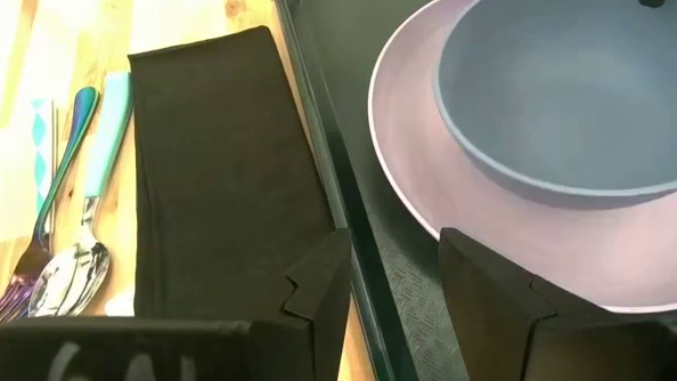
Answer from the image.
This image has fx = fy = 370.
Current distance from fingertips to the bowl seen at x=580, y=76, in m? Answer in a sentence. Measured at the fingertips, my distance to the bowl seen at x=580, y=76 is 0.198 m.
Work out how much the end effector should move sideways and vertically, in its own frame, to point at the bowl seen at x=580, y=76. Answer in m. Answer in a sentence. Aligning the claw with the bowl seen at x=580, y=76 in the gripper's own frame takes 0.129 m right and 0.035 m up.
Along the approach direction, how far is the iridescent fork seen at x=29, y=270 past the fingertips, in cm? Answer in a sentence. The along-axis distance from the fingertips to the iridescent fork seen at x=29, y=270 works out to 10.0 cm.
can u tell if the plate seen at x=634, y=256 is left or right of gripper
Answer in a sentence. Aligning the TCP with the plate seen at x=634, y=256 requires a shift to the right.
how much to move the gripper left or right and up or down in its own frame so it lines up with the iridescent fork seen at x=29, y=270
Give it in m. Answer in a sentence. The sideways and vertical offset from the gripper's axis to the iridescent fork seen at x=29, y=270 is 0.219 m left and 0.079 m down.
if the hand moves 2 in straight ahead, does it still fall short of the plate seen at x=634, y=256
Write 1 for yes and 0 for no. 1
